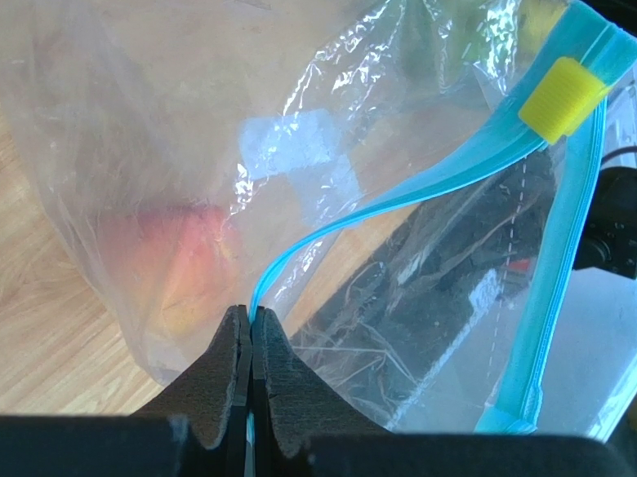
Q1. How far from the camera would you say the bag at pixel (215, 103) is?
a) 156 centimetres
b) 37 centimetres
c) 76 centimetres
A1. b

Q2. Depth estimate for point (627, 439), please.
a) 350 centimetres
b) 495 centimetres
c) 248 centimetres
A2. a

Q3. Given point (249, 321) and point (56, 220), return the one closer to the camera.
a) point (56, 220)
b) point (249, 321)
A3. b

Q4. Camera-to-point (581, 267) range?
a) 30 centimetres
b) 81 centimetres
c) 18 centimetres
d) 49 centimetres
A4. d

